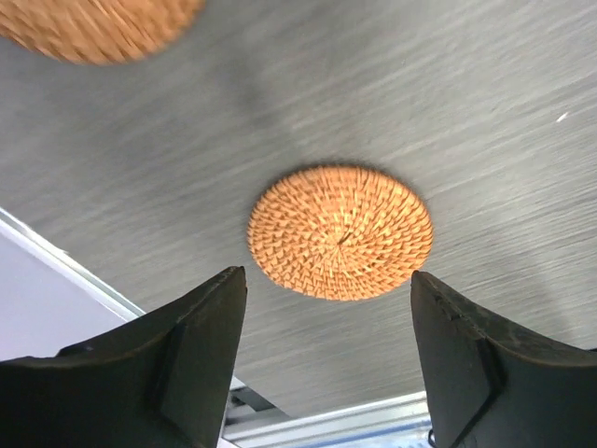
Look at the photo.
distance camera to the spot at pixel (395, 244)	8.6 inches
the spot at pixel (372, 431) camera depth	15.7 inches
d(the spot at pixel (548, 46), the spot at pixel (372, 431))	14.8 inches
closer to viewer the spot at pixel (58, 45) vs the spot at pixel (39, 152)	the spot at pixel (58, 45)
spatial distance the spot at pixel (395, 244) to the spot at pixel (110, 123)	6.0 inches
